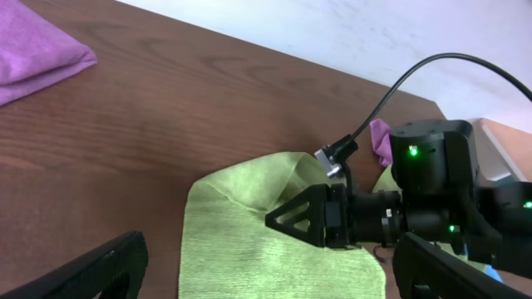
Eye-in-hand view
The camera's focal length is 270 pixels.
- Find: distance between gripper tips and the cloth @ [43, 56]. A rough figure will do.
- 36 centimetres.
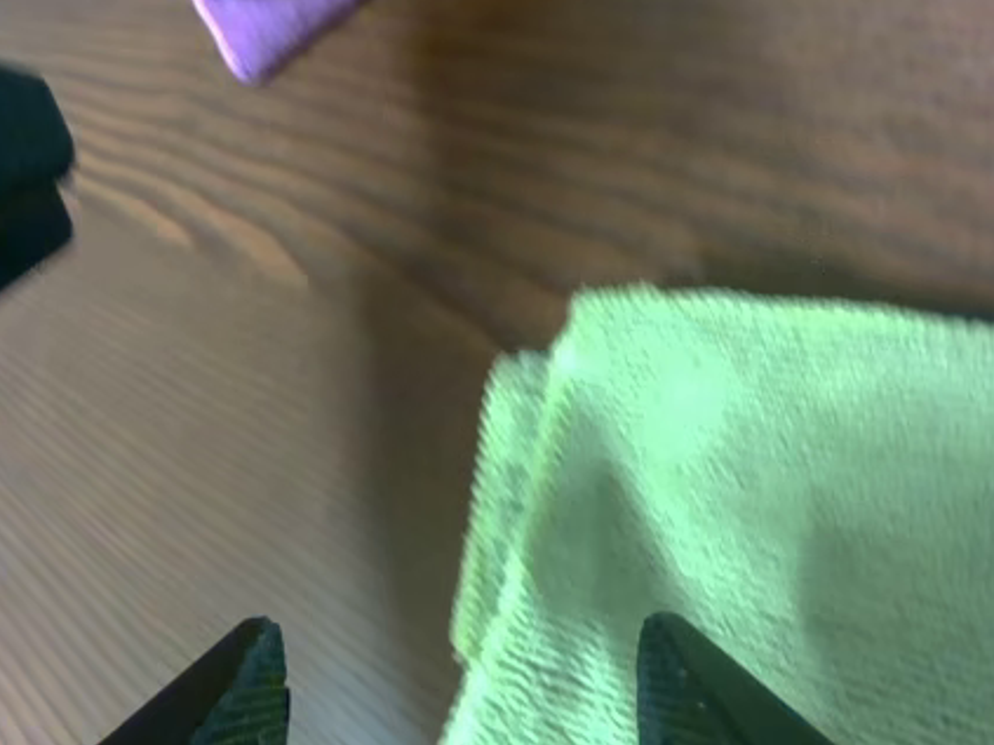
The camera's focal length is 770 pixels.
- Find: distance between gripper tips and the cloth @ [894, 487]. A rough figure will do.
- 10 centimetres.
